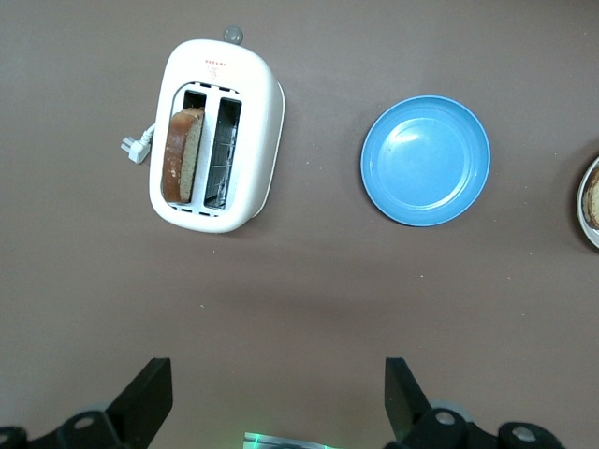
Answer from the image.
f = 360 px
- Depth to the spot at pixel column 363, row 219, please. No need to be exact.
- ~59 cm
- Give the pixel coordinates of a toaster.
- column 220, row 136
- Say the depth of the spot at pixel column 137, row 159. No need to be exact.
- ~56 cm
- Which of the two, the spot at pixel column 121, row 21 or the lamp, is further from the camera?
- lamp not visible
